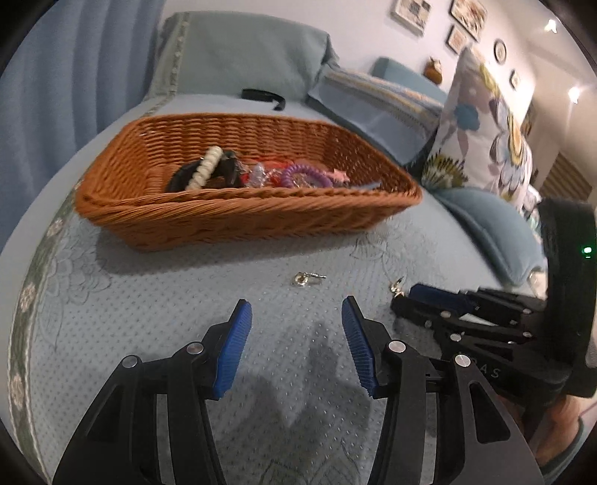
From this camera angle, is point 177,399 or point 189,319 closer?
point 177,399

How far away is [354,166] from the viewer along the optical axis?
0.27m

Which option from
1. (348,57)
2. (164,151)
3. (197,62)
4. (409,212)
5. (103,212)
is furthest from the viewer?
(348,57)

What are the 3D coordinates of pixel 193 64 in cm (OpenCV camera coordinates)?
(-45.6, -78.3, 67.5)

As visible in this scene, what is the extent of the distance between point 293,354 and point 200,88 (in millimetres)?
1057

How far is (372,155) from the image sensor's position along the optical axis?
0.25 m

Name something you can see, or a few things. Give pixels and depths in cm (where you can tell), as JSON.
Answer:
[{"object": "brown wicker basket", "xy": [238, 212], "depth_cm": 12.0}, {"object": "purple coil tie", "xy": [306, 176]}, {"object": "floral cushion", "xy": [489, 123]}, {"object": "black strap", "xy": [263, 95], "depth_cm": 78.8}, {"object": "folded striped blanket", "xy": [377, 104], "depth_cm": 58.5}]

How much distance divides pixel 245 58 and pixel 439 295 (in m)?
1.10

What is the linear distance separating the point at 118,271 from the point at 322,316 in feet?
0.51

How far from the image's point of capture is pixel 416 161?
1.584ft

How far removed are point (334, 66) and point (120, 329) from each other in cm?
122.9

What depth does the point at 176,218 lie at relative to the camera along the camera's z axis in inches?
4.21

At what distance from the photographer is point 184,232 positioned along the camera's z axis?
0.14 meters

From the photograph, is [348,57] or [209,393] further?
[348,57]

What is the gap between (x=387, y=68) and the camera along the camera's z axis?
977 mm

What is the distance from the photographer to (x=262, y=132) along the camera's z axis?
0.859ft

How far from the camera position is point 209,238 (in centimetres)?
16.1

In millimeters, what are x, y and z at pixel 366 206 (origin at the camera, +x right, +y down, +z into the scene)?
(48, -29, 158)
